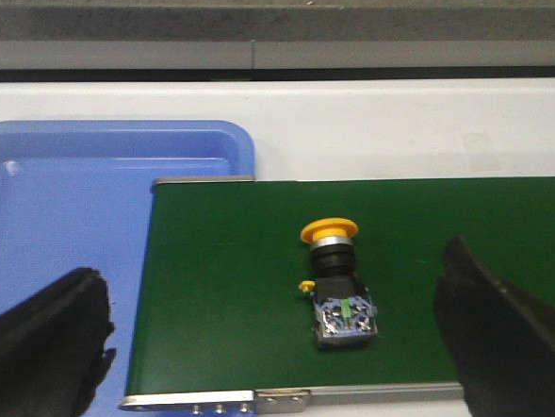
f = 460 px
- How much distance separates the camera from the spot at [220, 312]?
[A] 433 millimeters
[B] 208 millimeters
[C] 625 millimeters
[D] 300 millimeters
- D
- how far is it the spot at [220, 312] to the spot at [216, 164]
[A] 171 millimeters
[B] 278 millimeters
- A
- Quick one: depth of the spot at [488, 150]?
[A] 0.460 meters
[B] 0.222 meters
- A
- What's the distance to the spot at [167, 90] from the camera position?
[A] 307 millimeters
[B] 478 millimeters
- B
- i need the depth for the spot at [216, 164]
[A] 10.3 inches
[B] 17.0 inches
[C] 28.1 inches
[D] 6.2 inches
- B
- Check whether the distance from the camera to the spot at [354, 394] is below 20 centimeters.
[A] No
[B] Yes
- A
